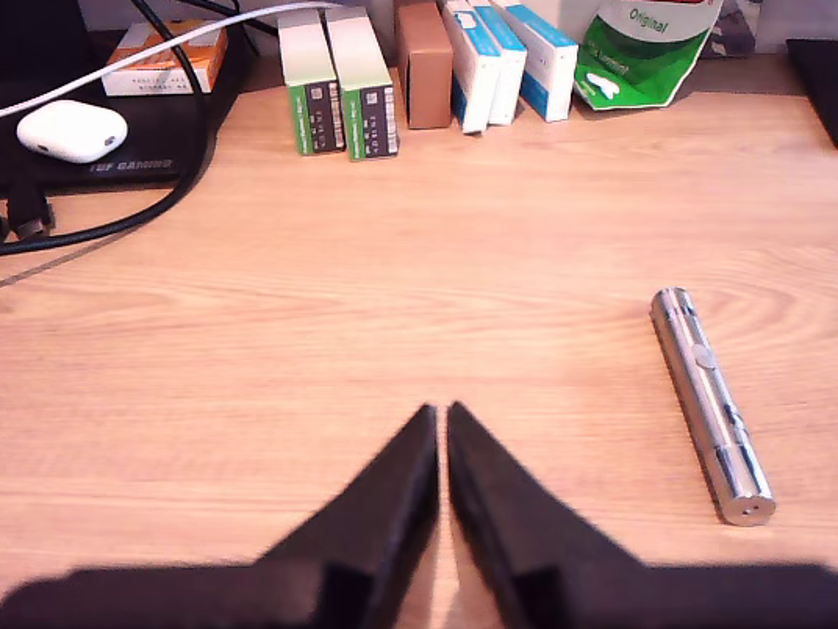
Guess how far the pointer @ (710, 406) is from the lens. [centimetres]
26 centimetres.
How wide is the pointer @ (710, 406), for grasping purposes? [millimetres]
19 millimetres.
